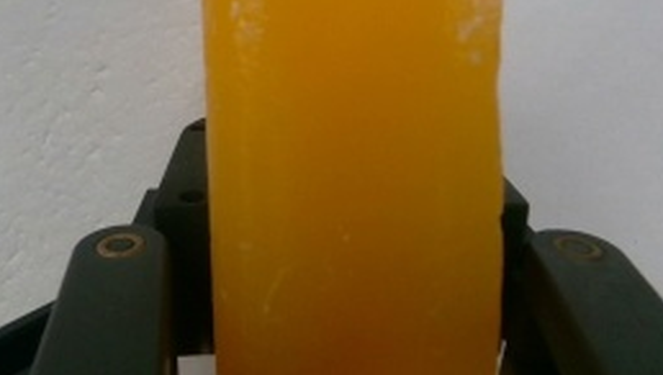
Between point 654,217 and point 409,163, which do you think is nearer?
point 409,163

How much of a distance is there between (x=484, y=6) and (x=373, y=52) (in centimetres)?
1.5

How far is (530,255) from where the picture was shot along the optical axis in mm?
79

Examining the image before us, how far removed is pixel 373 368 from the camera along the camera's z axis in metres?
0.074

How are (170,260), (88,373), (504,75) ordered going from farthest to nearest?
1. (504,75)
2. (170,260)
3. (88,373)

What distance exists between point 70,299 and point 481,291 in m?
0.052

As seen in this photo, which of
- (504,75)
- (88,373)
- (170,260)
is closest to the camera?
(88,373)

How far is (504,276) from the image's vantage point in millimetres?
85

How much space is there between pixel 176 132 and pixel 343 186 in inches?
2.38

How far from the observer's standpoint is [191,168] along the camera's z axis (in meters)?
0.091

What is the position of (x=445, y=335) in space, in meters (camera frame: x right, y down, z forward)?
(0.015, 0.019, 0.075)

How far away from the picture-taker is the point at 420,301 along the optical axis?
0.074 m

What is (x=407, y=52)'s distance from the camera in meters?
0.069

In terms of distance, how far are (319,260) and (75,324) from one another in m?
0.030

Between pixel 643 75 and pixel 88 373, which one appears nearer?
pixel 88 373

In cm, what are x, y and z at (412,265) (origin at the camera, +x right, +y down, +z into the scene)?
(1.0, 1.0, 7.3)

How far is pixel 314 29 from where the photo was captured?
0.219ft

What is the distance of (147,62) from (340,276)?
7.1 centimetres

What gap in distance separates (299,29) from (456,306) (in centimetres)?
4.1

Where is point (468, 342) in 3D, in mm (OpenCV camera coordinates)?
(18, 21, 76)

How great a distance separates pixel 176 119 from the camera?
0.118 metres

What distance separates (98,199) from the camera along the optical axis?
0.387 feet

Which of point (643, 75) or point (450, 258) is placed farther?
point (643, 75)
